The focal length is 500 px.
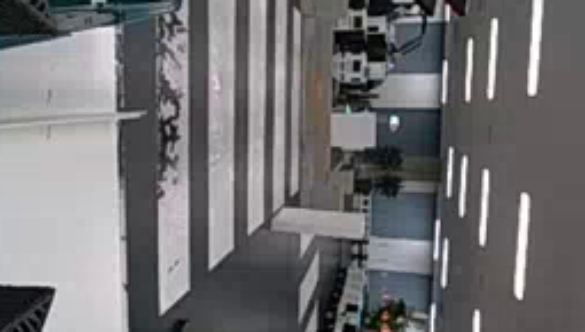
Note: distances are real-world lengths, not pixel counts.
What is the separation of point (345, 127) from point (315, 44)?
2.097m

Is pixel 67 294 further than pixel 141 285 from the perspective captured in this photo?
No

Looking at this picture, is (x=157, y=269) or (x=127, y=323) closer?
(x=127, y=323)

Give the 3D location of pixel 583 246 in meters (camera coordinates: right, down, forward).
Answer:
(2.368, 0.659, 4.390)

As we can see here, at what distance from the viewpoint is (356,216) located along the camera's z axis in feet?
17.339

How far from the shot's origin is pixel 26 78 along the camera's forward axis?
1.607 feet

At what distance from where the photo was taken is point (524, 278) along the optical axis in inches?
237.58

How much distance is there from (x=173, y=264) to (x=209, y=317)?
0.796 metres

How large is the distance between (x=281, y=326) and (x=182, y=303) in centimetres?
320.6

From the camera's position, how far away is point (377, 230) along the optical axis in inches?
546.04

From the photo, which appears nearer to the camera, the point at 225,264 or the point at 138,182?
the point at 138,182

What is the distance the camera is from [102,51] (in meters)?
0.611

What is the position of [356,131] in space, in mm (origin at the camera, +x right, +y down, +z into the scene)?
(1068, -596, 8761)

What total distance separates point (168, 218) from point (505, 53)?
6.328m

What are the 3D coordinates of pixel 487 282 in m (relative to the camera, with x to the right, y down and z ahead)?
(2.871, 1.748, 7.831)

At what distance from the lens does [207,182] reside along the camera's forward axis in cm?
316.4

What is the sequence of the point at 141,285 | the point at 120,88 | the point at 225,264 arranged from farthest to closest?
1. the point at 225,264
2. the point at 141,285
3. the point at 120,88

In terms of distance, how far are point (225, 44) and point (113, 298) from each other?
294.3 centimetres

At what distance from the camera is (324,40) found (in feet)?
24.717

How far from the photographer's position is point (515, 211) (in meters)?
6.628

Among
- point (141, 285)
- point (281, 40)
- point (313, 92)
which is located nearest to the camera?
point (141, 285)

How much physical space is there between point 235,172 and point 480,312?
5.965m

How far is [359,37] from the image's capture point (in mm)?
8908
